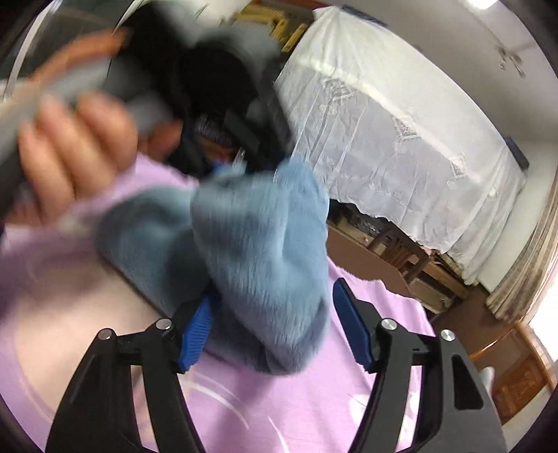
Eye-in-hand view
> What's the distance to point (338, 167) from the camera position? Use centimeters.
Around 108.3cm
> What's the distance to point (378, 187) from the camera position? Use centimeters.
Around 109.0cm
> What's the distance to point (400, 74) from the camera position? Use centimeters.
Around 84.6cm
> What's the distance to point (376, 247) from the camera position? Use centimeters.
Around 109.7cm
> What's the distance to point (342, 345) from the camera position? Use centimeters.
Around 21.7cm
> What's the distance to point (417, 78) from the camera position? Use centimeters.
Around 83.5cm
